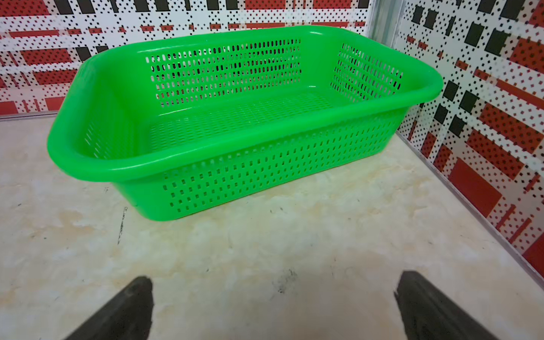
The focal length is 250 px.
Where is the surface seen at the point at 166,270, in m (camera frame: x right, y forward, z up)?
(-0.090, 0.224, -0.080)

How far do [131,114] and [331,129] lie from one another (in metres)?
0.271

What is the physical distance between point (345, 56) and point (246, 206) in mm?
286

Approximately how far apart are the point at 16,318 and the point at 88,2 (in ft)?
1.299

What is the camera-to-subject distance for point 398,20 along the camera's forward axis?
42.6 centimetres

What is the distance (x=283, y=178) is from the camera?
27.5 cm

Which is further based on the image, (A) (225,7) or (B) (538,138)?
(A) (225,7)

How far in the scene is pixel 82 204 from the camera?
276 mm

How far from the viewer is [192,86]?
39.3 centimetres

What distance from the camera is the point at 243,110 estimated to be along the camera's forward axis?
0.416 meters

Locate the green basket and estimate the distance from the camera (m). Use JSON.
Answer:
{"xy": [104, 163], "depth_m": 0.173}

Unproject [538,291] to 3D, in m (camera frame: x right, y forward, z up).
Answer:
(0.217, 0.213, -0.092)

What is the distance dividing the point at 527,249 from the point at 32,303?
47.1 centimetres

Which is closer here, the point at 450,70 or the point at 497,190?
the point at 497,190

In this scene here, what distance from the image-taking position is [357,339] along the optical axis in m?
0.189

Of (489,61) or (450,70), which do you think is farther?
(450,70)

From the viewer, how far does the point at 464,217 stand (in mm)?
266

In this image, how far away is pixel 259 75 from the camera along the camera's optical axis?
0.427m
